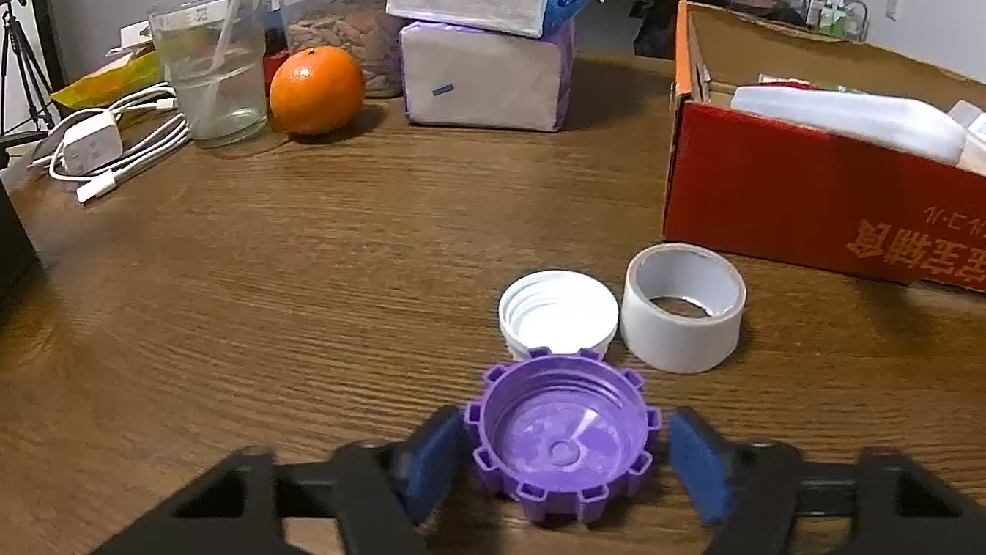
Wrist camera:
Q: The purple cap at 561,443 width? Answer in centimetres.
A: It measures about 5.0 centimetres.
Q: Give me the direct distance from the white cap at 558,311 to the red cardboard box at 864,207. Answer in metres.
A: 0.141 metres
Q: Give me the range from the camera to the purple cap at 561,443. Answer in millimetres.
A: It's about 153 millimetres away.
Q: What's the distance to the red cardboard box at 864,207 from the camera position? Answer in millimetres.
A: I'd estimate 213 millimetres.
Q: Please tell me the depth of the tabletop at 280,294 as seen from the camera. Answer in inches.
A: The camera is 8.4 inches from the tabletop at 280,294.
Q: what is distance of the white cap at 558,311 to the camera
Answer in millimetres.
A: It's about 191 millimetres away.
